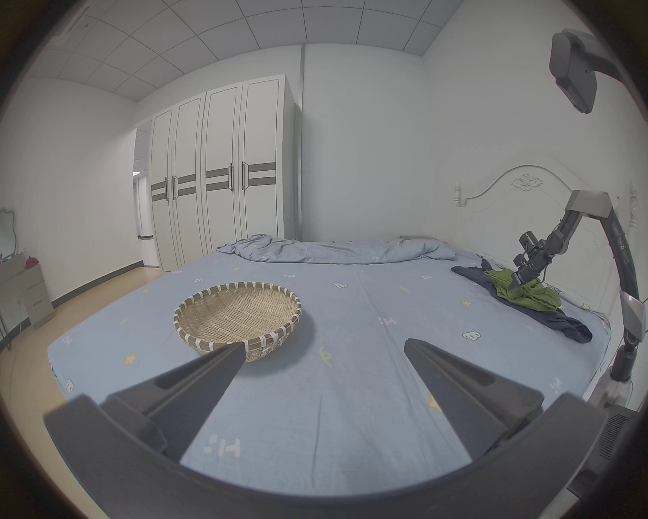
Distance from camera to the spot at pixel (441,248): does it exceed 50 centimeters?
Yes
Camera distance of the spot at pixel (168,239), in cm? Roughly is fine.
146 centimeters
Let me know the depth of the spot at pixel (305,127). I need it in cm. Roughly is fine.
161 centimeters
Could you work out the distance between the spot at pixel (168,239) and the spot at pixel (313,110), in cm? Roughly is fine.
209 centimeters
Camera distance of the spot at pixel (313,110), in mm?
1557 millimeters
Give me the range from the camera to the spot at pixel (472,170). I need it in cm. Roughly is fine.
105 centimeters
